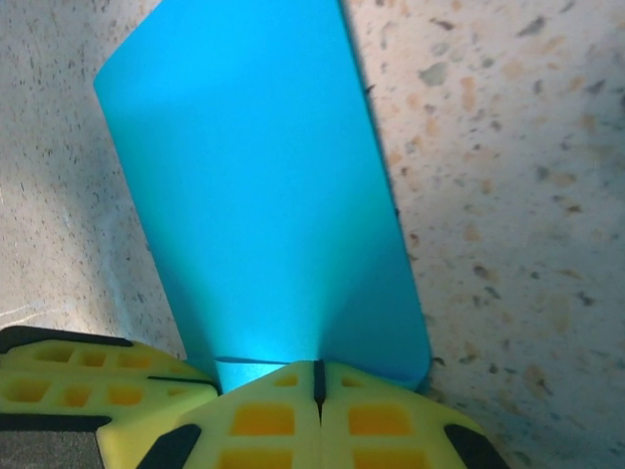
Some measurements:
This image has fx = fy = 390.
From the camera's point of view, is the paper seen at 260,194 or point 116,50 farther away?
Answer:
Point 116,50
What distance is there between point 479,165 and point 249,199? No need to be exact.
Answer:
Around 6 cm
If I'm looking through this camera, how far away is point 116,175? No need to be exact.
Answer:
Around 14 cm
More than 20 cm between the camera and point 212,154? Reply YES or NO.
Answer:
NO
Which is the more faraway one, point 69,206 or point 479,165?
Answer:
Point 69,206
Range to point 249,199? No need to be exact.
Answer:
Around 10 cm
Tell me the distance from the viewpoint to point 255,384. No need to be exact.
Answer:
Around 8 cm
